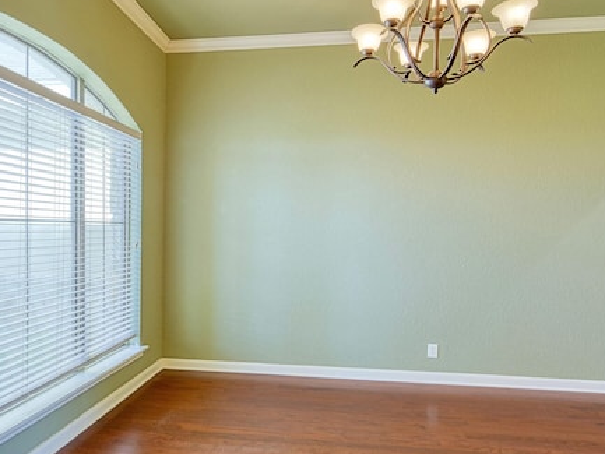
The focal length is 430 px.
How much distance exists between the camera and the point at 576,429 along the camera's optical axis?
296 centimetres

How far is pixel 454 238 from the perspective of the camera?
12.1 feet

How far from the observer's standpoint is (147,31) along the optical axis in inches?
135

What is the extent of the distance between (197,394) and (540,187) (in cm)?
319

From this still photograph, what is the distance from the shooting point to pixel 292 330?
12.5 ft

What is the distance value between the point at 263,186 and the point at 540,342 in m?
2.62

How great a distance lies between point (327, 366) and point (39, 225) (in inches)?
101

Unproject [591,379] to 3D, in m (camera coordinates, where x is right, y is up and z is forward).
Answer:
(2.30, -1.22, 3.64)

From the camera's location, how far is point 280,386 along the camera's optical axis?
3.54m

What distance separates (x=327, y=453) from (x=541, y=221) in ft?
8.20

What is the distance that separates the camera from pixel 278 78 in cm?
378

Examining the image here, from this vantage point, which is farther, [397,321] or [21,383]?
[397,321]

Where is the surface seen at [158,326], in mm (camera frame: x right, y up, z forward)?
(-1301, -895, 3794)

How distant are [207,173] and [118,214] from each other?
963 millimetres

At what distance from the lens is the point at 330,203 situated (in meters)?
3.75

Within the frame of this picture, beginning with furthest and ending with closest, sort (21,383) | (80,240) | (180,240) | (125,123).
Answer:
(180,240), (125,123), (80,240), (21,383)

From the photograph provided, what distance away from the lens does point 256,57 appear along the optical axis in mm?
3792

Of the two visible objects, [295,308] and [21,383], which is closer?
[21,383]

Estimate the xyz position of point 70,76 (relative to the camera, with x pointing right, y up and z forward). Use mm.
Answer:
(-1511, 982, 2695)

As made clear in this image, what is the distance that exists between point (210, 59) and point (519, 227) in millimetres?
2995

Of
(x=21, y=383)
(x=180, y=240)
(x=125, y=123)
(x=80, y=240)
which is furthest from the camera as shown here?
(x=180, y=240)

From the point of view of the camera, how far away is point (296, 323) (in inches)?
150

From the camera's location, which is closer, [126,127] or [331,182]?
[126,127]
